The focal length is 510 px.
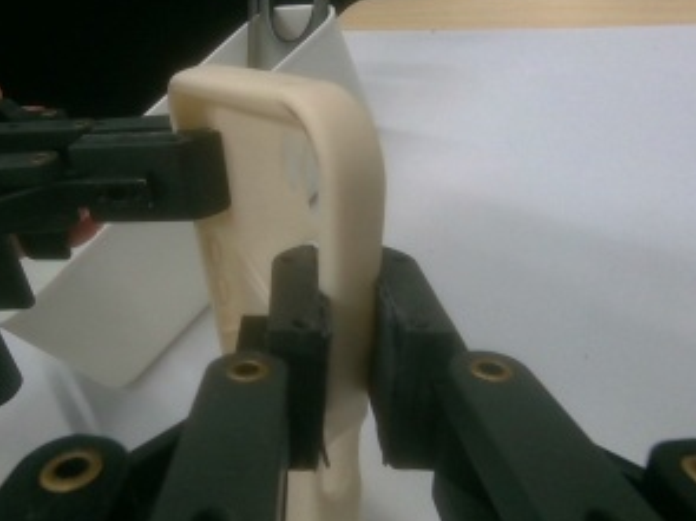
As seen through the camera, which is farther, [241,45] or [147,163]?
[241,45]

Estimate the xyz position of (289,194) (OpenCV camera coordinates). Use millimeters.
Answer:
(-14, -16, 121)

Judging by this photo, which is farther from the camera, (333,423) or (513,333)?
(513,333)

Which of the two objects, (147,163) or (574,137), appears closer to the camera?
(147,163)

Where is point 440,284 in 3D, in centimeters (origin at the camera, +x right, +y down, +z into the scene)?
(4.7, 1.2, 27.3)

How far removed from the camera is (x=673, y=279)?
0.743 feet

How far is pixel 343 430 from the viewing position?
94mm

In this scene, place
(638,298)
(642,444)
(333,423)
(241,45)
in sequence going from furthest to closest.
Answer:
1. (241,45)
2. (638,298)
3. (642,444)
4. (333,423)

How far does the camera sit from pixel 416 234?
0.989ft

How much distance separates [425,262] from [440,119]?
12.7 centimetres

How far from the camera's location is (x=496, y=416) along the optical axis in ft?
0.202

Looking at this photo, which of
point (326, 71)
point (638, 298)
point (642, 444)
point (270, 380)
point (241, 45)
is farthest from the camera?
point (241, 45)

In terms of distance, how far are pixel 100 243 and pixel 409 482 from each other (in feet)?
0.641

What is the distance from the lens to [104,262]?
27.3 centimetres

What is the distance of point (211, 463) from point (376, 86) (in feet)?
1.339

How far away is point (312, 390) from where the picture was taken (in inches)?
2.95

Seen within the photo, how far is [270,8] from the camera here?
349 mm

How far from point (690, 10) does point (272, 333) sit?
1.318 feet

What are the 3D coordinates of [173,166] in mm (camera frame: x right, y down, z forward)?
(-45, -25, 129)

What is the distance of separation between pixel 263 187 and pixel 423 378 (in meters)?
0.072

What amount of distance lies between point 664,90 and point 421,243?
153 millimetres

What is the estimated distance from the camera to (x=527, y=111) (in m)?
0.329

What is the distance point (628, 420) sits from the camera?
20.0 cm
